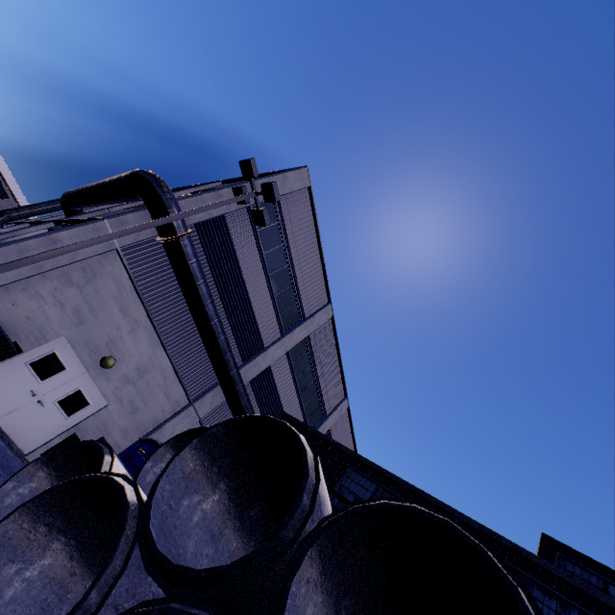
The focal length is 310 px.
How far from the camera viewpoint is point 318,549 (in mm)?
2844

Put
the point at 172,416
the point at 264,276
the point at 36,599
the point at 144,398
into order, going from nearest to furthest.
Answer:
the point at 36,599 → the point at 144,398 → the point at 172,416 → the point at 264,276

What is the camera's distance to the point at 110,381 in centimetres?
1098

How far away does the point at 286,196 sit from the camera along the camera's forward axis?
15.6m

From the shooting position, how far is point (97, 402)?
35.8 feet

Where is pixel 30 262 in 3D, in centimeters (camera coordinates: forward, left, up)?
(735, 663, 107)

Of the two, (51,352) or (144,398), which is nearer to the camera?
(51,352)

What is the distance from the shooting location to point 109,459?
17.7 ft

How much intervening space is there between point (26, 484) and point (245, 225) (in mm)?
11215

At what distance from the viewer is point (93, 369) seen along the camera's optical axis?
10.5 metres

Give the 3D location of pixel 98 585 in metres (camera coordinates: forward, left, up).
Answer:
(2.83, 1.92, -2.56)

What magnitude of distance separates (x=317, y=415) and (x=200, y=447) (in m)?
18.0

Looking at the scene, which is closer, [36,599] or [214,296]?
[36,599]

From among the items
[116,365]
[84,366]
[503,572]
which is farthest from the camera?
[116,365]

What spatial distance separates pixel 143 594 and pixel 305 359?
632 inches

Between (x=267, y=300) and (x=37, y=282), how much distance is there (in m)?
8.98

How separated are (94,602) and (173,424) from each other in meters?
11.0

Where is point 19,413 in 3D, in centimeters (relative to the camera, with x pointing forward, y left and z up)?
(937, 877, -323)

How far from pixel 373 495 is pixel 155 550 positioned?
907cm

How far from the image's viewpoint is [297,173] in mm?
15555

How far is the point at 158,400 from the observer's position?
1242 cm

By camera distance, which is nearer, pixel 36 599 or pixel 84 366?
pixel 36 599

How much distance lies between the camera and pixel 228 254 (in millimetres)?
13648
